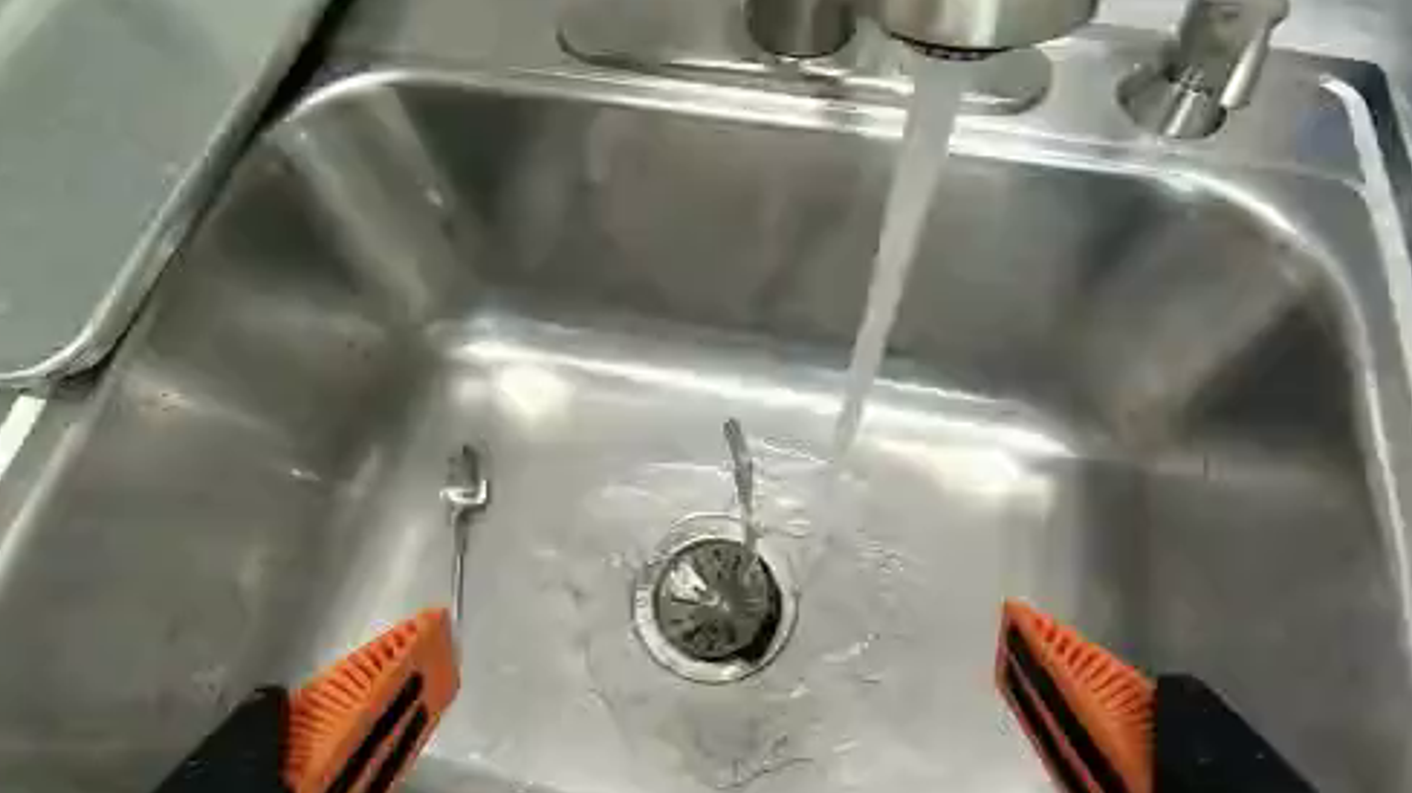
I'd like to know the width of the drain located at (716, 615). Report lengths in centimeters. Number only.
10.5
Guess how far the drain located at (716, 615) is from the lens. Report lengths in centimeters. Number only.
46.3
